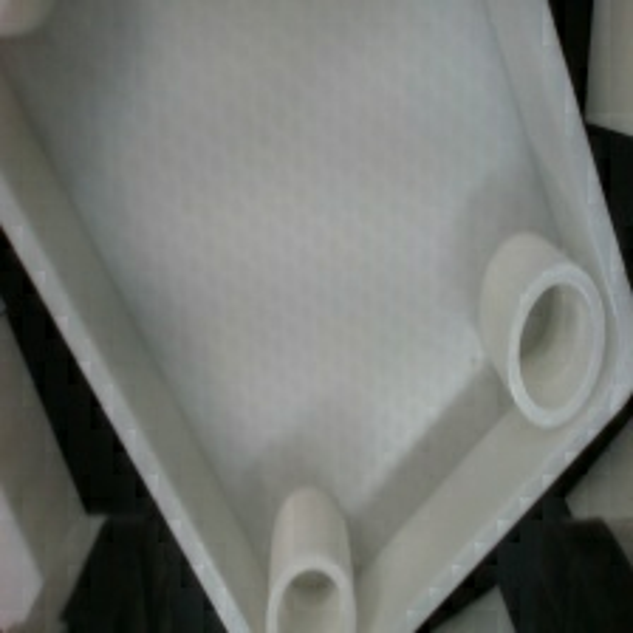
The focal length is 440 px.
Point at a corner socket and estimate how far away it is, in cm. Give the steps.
Location: (312, 566)
Edges: (272, 559), (351, 559)
Size in the image = 351 - 272 = 79 px
Actual size: about 3.3 cm
Distance from the camera = focal length * actual size / size in the image = 440 * 3.3 / 79 = 18.4 cm
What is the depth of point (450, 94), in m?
0.164
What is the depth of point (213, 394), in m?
0.180
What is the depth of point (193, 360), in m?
0.177
